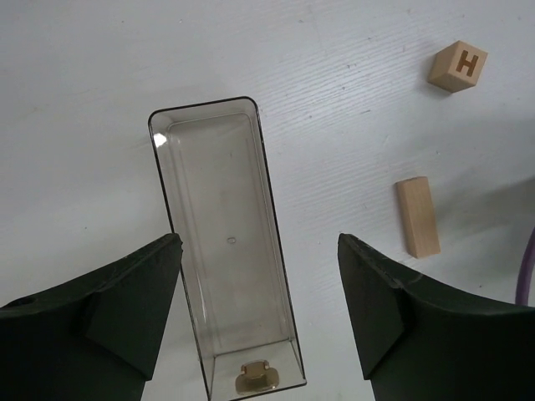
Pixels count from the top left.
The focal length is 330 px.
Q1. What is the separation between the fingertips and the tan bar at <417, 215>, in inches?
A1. ~8.4 in.

